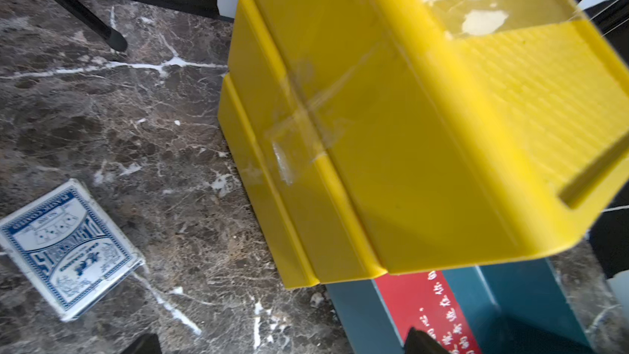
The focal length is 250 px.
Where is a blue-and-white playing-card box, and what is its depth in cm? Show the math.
Position in the image: (71, 250)
Edges: (31, 202), (106, 292)
Span in pixels = √((106 - 31)² + (292 - 202)²) = 117 px
Real span ≈ 9.2 cm
Depth = focal length · real span / span in pixels = 250 · 9.2 / 117 = 19.7 cm
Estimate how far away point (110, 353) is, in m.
0.205
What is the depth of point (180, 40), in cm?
33.4
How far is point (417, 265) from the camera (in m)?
0.118
